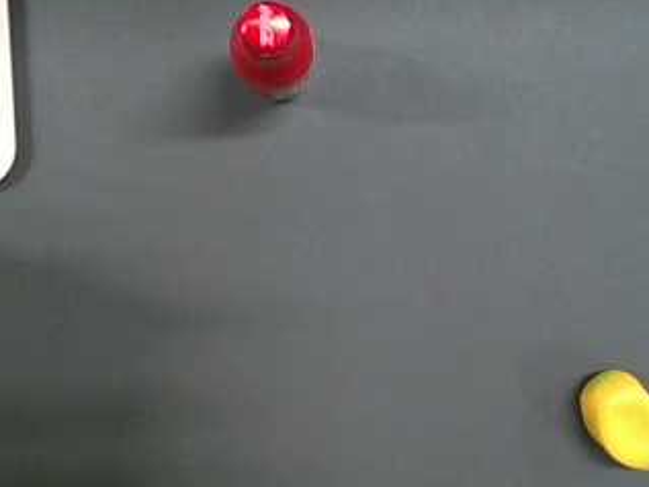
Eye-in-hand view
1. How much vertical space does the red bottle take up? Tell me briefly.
I'd say 171 millimeters.
